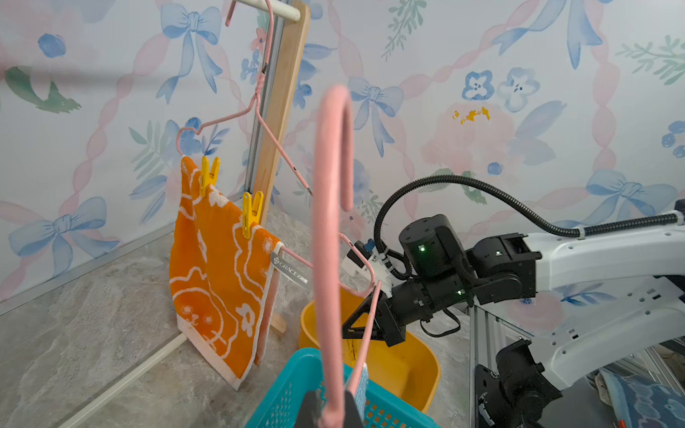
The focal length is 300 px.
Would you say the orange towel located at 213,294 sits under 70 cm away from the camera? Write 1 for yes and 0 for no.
1
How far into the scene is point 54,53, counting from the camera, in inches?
Looking through the camera, point 54,53 is about 15.4 in away.
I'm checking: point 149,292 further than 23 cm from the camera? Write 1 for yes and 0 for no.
1
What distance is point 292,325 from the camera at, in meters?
In this image, the depth of point 292,325 is roughly 0.563 m.
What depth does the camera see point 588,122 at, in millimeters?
The range from the camera to point 588,122 is 618 mm.
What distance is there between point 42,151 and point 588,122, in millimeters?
The distance from point 42,151 to point 588,122 is 938 mm.
